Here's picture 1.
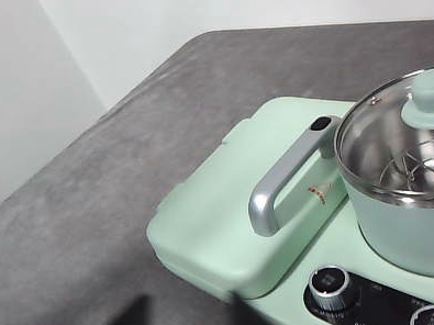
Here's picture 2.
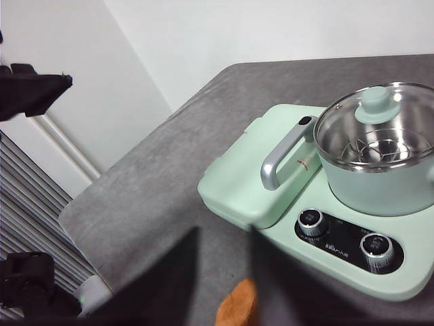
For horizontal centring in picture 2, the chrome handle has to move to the left.
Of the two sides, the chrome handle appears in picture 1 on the right.
